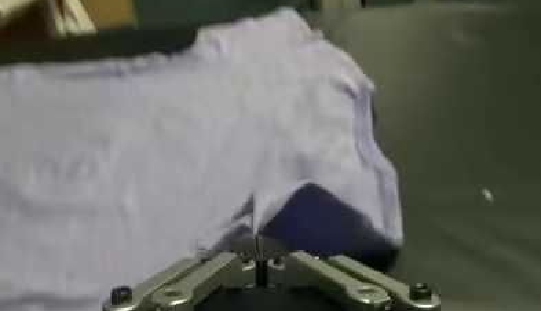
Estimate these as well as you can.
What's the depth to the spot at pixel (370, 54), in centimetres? 61.1
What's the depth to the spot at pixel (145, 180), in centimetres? 42.2
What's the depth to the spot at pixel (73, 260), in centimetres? 35.3
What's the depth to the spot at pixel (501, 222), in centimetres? 34.7
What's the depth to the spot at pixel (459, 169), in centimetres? 40.2
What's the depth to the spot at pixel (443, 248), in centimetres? 33.2
